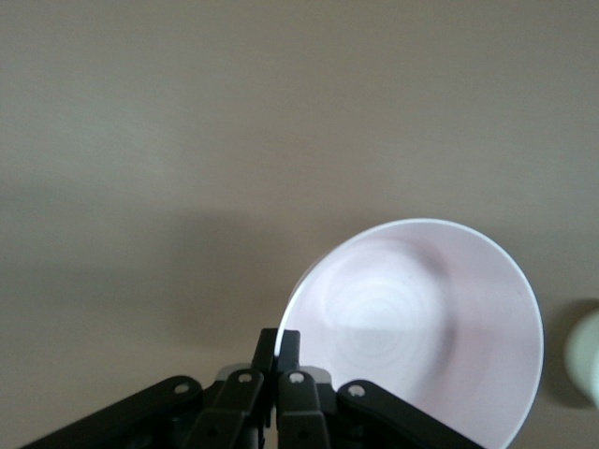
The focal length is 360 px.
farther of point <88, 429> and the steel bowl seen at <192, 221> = Steel bowl not found
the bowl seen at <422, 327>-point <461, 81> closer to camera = The bowl seen at <422, 327>
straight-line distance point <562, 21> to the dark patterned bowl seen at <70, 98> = Can't see any dark patterned bowl
